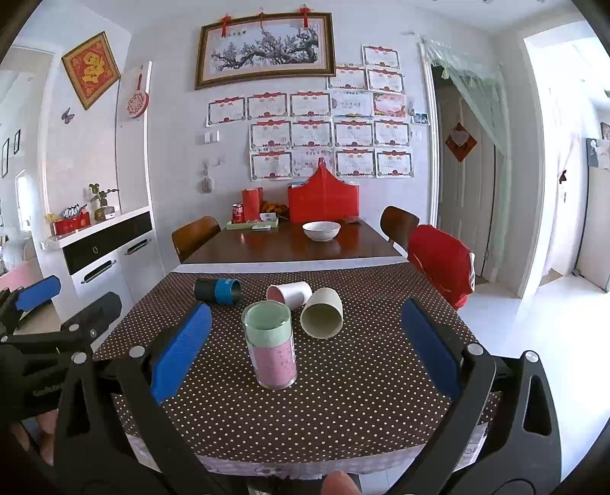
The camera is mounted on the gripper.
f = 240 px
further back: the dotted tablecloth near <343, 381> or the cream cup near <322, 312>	cream cup
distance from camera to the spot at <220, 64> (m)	1.28
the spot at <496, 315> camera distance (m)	1.42
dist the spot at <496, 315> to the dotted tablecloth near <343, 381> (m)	1.94
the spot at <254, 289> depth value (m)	0.65
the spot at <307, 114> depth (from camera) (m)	1.43
